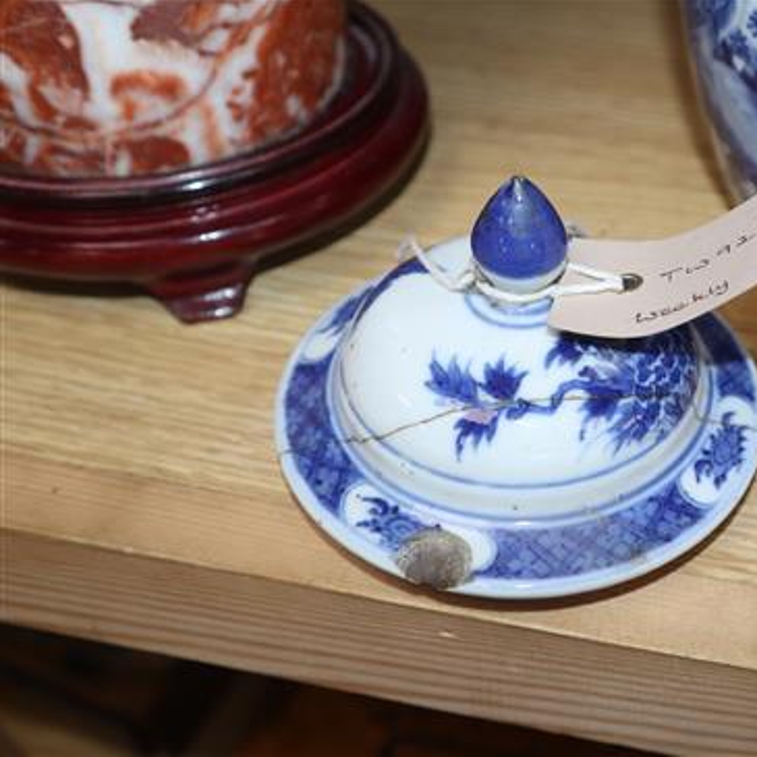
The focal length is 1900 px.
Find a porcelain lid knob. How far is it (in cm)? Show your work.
Location: (519, 239)
Opposite edges: (513, 177), (525, 291)
Size in the image = √((525 - 513)² + (291 - 177)²) = 115 px
Actual size ≈ 2.4 cm
Distance = focal length × actual size / size in the image = 1900 × 2.4 / 115 = 39.7 cm
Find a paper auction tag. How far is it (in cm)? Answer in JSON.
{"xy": [718, 247], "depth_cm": 39.8}
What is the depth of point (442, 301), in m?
0.41
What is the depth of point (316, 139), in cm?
47.6
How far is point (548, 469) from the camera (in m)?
0.40
